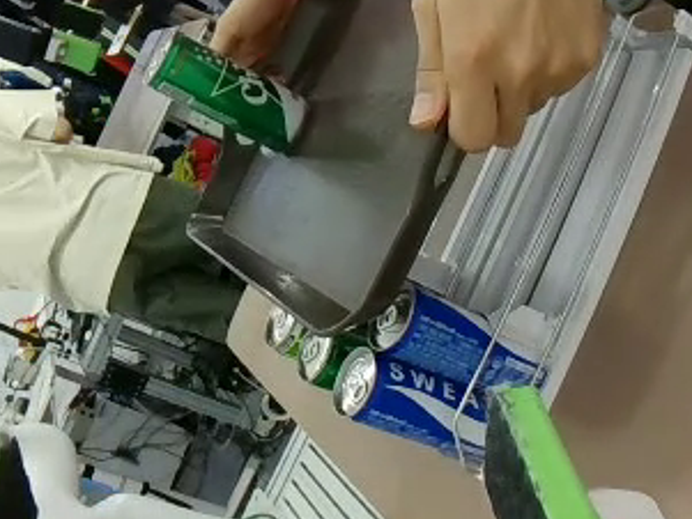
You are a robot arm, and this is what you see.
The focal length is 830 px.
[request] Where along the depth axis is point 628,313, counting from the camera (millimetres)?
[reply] 573 mm
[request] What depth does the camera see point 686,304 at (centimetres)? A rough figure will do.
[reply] 53 cm
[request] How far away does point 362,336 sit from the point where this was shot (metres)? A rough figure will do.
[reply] 0.63 m
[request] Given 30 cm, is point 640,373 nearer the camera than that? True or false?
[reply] False
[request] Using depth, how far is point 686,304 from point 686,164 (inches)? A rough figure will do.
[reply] 4 in
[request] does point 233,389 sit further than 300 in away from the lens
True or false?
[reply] False
